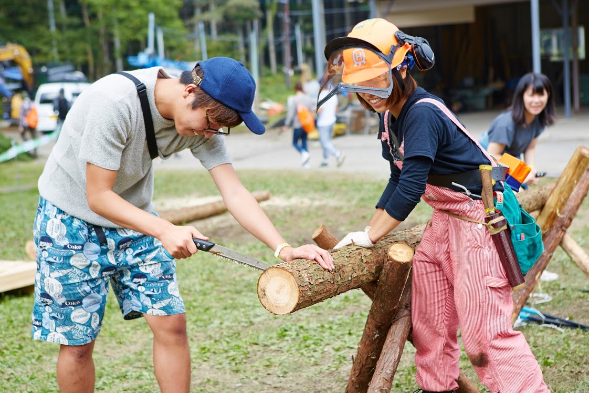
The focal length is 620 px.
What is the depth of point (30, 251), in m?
6.531
